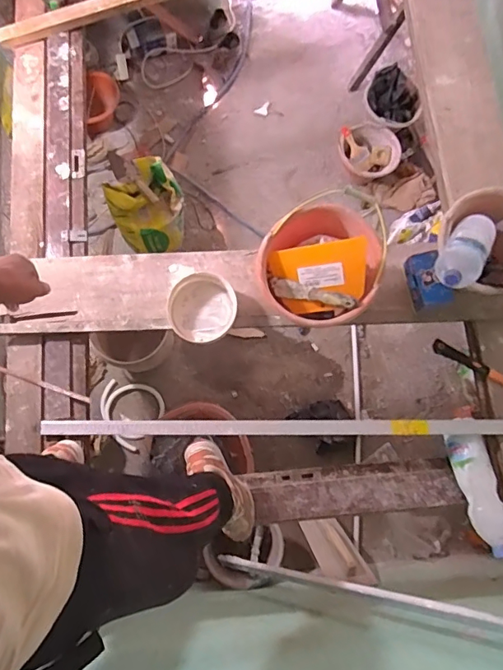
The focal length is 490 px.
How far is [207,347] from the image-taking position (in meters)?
2.090

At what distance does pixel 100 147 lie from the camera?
2.178 meters

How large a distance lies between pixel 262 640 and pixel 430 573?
805 millimetres

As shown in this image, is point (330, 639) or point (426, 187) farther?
point (426, 187)

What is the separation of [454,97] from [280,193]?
3.144 feet

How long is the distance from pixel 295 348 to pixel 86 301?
1033 millimetres

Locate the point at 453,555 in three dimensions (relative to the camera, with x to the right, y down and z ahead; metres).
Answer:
(0.757, 0.838, 1.914)

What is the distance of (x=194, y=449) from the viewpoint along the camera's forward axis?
3.819 feet

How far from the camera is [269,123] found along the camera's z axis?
2.332 metres

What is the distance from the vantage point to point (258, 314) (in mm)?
1282

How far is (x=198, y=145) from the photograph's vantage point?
90.11 inches

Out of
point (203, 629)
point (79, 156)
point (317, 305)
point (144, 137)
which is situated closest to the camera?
point (317, 305)

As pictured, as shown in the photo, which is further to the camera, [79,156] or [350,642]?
[79,156]

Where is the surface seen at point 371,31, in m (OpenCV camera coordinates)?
(0.554, -1.424, 2.422)

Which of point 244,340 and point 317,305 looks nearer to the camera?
point 317,305

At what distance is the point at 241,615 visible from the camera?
4.631ft

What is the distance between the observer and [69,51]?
1.487 metres

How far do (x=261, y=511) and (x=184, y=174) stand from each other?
5.130 feet

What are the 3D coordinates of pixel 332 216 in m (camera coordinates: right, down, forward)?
(0.181, -0.272, 1.160)

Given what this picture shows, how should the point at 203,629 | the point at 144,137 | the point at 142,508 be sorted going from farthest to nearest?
the point at 144,137, the point at 203,629, the point at 142,508

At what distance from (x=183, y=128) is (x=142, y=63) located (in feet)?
1.243

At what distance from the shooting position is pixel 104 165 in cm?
218.9

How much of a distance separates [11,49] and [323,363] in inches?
61.94
